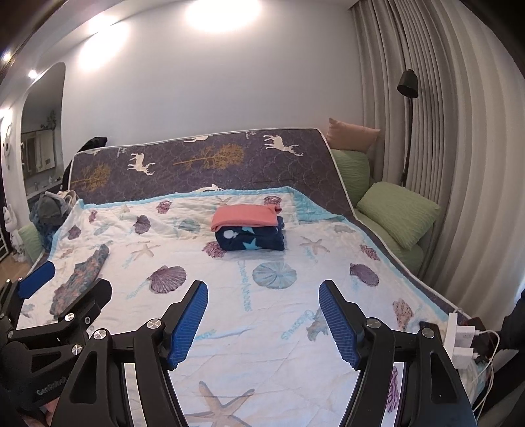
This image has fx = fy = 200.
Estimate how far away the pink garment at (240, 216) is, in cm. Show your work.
Real size: about 19.5 cm
Endpoints: (212, 219), (276, 213)
Apparent size = sqrt((276 - 212)^2 + (219 - 213)^2) = 64 px
Depth = focal length * real size / apparent size = 200 * 19.5 / 64 = 60.9 cm
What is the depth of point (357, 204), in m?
1.234
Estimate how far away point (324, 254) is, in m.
0.626
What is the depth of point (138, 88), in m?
1.033
